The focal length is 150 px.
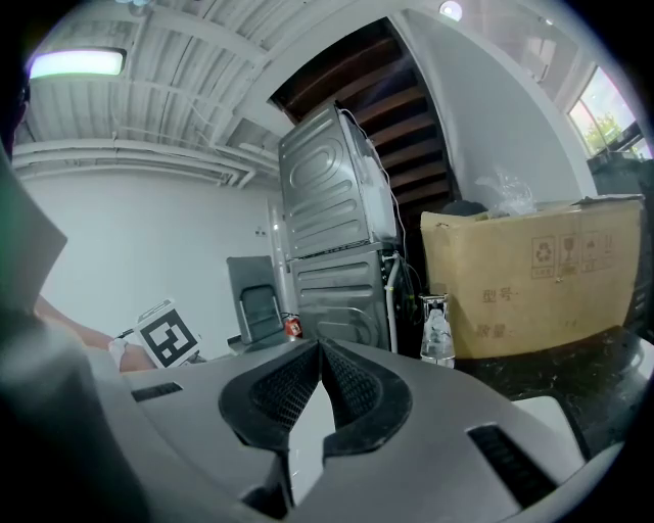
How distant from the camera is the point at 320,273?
0.748m

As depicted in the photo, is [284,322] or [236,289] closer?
[236,289]

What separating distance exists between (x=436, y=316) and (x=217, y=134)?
2.108 metres

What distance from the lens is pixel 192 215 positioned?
5.075ft

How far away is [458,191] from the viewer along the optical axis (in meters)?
1.663

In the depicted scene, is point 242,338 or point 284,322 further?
point 284,322

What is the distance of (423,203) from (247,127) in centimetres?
250.7

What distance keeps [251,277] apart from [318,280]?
1453mm

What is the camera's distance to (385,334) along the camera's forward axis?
570mm

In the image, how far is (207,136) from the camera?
1.266 meters

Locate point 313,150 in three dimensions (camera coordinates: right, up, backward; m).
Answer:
(-0.074, 0.598, -0.729)

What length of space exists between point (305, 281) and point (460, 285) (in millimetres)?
683

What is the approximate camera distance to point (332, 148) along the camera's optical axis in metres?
0.666

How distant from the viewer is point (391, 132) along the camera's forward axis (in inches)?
48.48

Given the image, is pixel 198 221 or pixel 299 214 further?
pixel 198 221

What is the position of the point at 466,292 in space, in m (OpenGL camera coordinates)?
(0.262, -0.059, -0.229)

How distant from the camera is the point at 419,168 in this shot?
1.500 m

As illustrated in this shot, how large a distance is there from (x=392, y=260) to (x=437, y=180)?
5.747 feet

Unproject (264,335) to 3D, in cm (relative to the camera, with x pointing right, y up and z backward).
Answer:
(-79.1, -93.9, -176.4)

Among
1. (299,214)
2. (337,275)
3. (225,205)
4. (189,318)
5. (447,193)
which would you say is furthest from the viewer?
(225,205)

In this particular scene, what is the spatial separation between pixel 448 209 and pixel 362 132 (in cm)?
81.1

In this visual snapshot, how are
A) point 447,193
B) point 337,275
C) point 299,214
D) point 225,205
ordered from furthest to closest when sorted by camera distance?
point 225,205 → point 447,193 → point 299,214 → point 337,275

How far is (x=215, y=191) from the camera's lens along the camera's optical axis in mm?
1791
